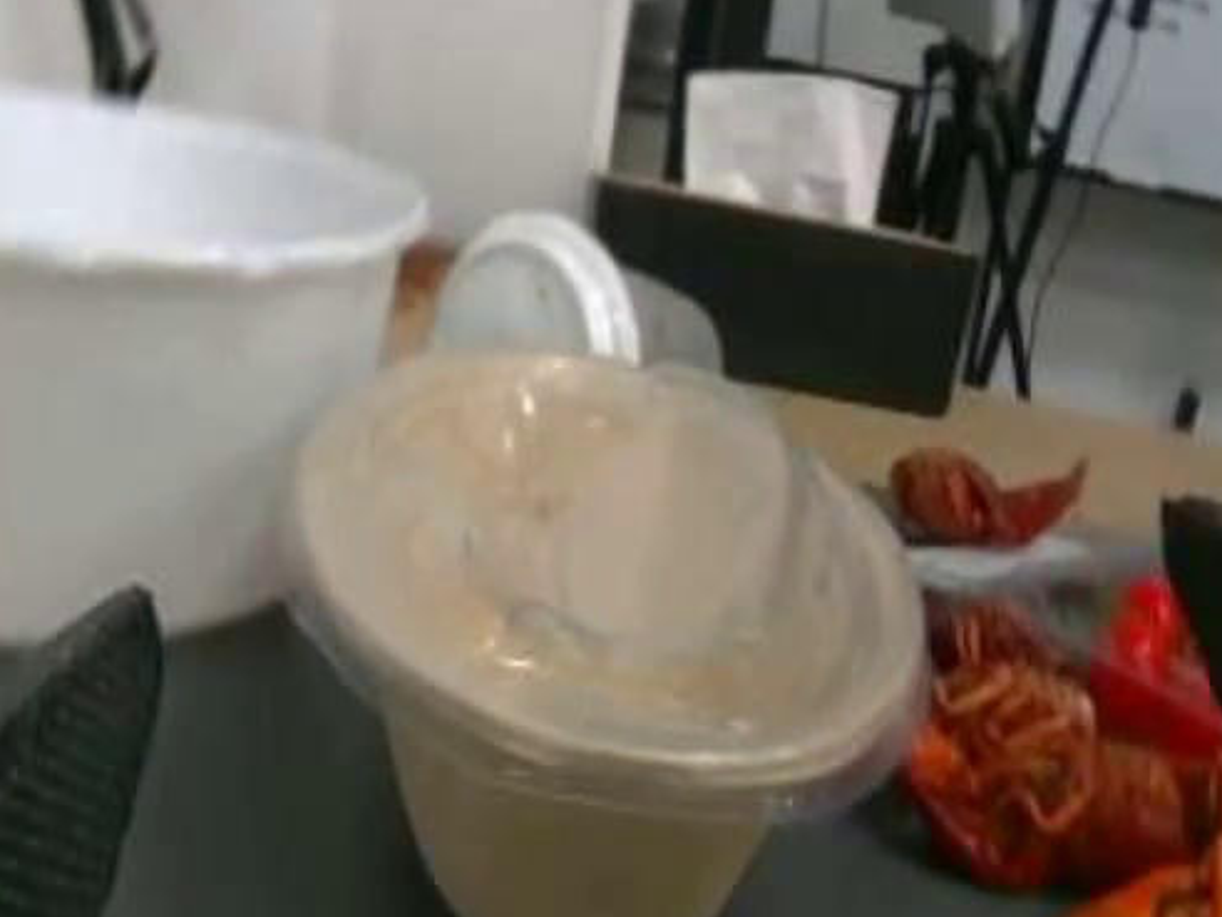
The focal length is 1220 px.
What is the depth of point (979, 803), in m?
0.325
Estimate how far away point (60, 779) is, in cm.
9.6
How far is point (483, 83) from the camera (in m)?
0.760
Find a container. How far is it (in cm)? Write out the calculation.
Pixel: (632, 520)
Opposite edges: (488, 356), (745, 869)
Apparent size = √((745 - 488)² + (869 - 356)²) = 574 px
Actual size ≈ 15.3 cm
Distance from the camera = focal length · actual size / apparent size = 1220 · 15.3 / 574 = 32.5 cm
